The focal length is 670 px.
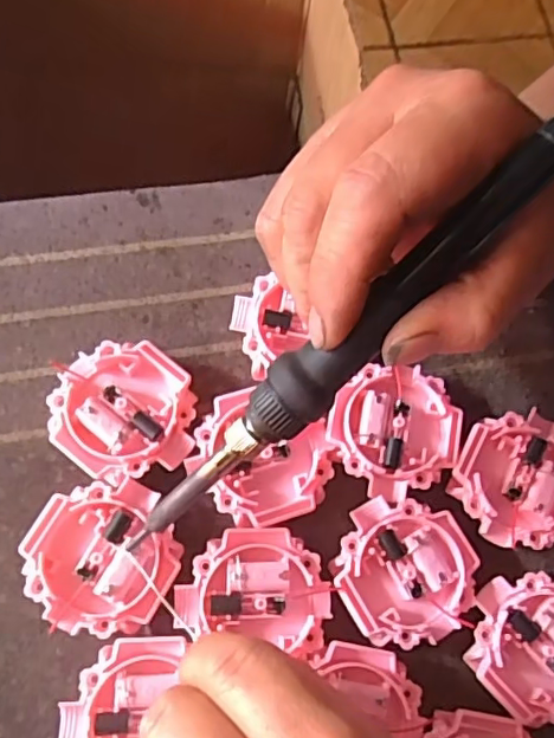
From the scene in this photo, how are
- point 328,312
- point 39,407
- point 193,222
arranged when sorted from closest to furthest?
point 328,312
point 39,407
point 193,222

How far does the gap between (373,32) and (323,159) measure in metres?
1.157

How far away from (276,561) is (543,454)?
11.5 centimetres

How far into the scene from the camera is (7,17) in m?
0.677

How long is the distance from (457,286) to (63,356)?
0.160 meters

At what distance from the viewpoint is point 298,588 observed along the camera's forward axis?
0.237 meters

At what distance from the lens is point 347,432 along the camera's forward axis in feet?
0.845

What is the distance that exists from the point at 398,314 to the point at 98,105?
698 millimetres

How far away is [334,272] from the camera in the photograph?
18.1 centimetres

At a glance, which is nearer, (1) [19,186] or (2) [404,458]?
(2) [404,458]

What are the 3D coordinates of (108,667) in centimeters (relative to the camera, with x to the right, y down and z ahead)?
(-5.8, 10.3, 22.2)

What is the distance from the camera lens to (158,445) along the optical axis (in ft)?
0.817

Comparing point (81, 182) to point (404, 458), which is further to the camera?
point (81, 182)

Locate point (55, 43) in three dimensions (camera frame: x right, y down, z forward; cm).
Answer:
(-22.4, -32.7, 71.1)

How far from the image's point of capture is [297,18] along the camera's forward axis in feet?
2.339

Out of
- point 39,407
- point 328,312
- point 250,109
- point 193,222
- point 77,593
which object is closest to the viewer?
point 328,312

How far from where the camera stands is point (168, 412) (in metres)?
0.255

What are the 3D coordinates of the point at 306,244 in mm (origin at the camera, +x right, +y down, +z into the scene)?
(8, -35, 194)

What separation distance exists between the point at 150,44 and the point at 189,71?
0.177ft

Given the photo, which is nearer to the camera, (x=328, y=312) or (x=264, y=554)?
(x=328, y=312)

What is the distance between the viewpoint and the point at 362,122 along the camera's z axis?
0.193 m

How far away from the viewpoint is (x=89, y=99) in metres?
0.779

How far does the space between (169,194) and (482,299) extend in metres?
0.163
